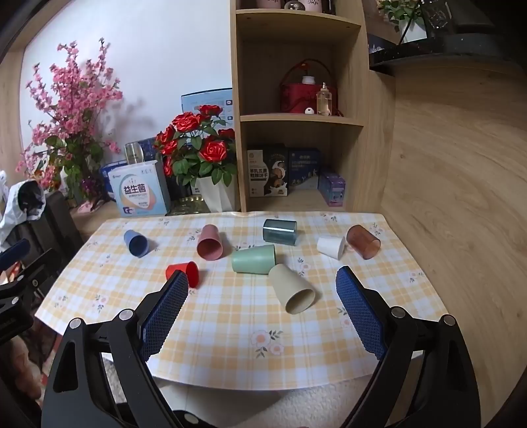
<question>Would lifting the translucent brown cup near (x=359, y=238) straight up in the picture leave it on the right side of the image?
A) no
B) yes</question>
<answer>B)</answer>
<question>Suppose the camera were aimed squarely at the beige cup near (x=295, y=293). Which way, right or left, should it pan to center the red cup near (x=189, y=268)?
A) right
B) left</question>
<answer>B)</answer>
<question>If a sheet slid horizontally across the camera's lens and covered the beige cup near (x=295, y=293) before the red cup near (x=189, y=268), which side did it come in from, left or right?
A) left
B) right</question>
<answer>B)</answer>
